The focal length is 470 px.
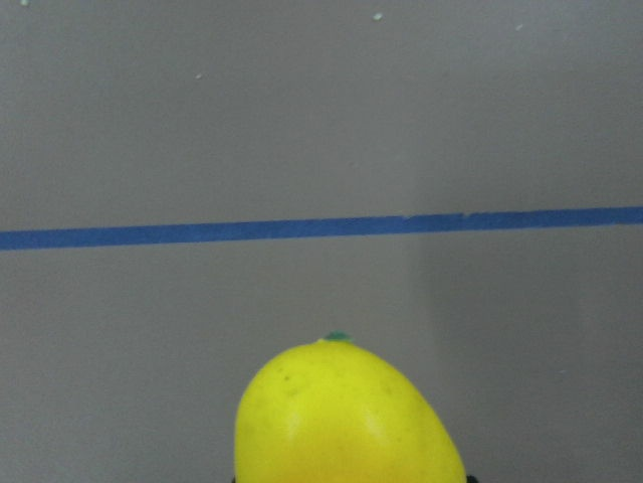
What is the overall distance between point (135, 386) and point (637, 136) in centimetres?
30.9

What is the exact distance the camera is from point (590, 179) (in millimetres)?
259

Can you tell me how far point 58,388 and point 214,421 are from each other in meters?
0.084

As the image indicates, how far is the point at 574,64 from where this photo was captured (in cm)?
26.0

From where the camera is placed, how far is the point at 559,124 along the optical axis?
25.9 cm

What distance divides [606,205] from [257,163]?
194 mm

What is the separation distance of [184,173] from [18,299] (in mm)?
110

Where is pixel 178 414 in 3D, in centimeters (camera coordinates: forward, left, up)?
(24.9, 7.6, -9.1)

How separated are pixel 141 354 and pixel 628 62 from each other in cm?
31.4

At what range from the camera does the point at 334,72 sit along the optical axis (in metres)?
0.255

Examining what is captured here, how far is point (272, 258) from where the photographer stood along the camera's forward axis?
25.2 cm

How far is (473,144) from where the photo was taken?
0.257 metres

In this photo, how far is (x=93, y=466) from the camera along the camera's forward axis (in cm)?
24.7

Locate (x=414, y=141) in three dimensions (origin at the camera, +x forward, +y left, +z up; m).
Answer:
(0.256, -0.051, 0.056)

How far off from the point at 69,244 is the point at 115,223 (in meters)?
0.026

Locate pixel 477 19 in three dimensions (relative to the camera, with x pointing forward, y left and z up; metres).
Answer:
(0.259, -0.087, 0.124)

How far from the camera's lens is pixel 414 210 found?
0.837ft

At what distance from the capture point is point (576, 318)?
257 millimetres
